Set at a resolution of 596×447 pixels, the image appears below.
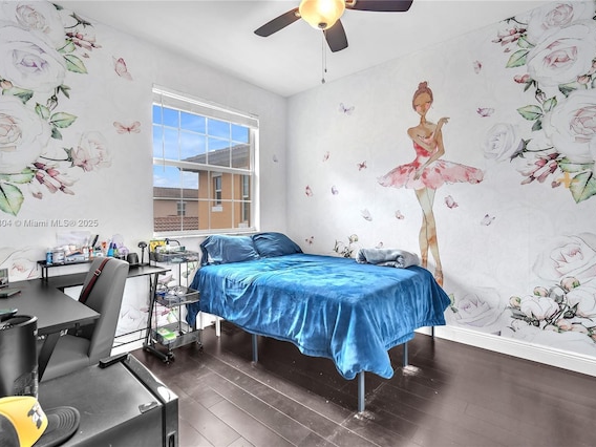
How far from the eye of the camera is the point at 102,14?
2618mm

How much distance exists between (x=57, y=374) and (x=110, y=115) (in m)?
2.16

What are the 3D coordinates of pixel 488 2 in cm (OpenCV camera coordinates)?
(150, -174, 251)

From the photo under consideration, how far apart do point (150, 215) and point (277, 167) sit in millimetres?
1855

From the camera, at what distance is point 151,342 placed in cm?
292

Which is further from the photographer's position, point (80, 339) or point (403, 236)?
point (403, 236)

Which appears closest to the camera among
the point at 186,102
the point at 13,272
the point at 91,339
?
the point at 91,339

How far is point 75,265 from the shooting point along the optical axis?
2607mm

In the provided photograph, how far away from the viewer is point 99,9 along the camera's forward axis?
8.41ft

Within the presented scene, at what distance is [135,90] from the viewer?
2949 mm

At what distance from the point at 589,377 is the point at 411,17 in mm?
3137

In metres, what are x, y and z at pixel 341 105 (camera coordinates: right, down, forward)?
(0.53, -1.44, 3.88)

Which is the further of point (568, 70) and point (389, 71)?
point (389, 71)

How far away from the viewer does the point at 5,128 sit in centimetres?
228

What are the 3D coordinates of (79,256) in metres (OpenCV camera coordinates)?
(-1.72, 0.26, 2.52)

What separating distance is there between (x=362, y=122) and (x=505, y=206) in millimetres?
1732

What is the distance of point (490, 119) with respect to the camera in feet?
9.34

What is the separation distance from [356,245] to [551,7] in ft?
8.80

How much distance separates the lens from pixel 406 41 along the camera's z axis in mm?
3037

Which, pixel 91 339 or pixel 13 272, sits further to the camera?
pixel 13 272

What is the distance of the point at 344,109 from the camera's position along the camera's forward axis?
152 inches

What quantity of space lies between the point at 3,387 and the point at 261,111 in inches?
155

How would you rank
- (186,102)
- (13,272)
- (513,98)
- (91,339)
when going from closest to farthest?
1. (91,339)
2. (13,272)
3. (513,98)
4. (186,102)
